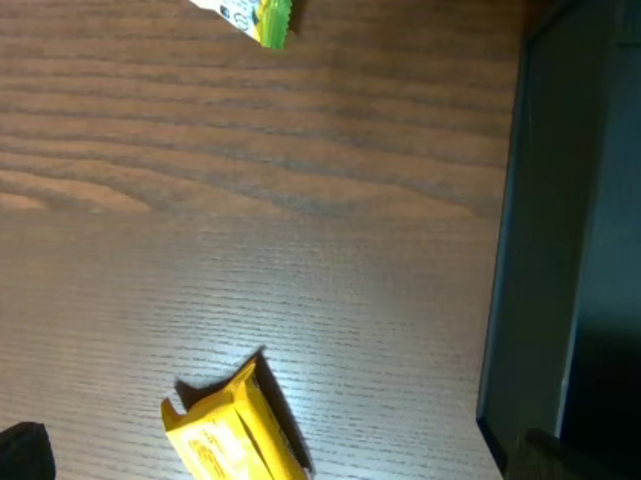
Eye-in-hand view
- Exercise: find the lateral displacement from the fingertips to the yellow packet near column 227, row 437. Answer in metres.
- 0.023 m left
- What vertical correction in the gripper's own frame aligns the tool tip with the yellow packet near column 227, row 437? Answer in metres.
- 0.106 m down
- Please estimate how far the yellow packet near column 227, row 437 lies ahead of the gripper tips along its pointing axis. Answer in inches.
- 4.4 in
